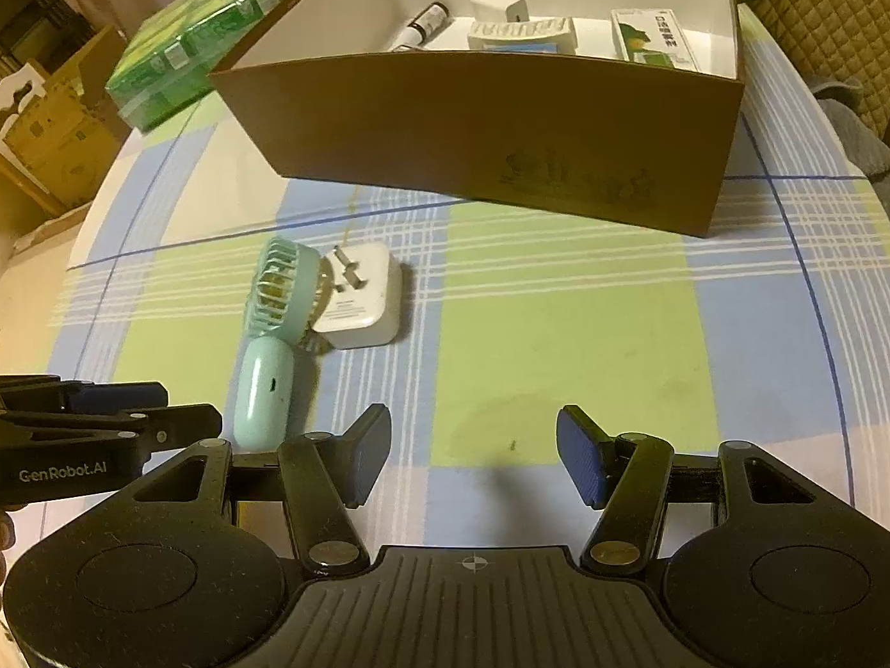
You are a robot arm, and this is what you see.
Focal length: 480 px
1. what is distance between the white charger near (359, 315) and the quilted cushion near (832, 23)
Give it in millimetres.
Roughly 750mm.
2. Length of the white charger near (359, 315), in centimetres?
Roughly 6.3cm.
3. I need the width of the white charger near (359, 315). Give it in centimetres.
Roughly 4.2cm.
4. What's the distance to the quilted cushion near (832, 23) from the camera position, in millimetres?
Roughly 465mm.
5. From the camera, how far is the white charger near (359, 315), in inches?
Roughly 10.3in.
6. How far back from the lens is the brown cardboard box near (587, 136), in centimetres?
Roughly 23.0cm.
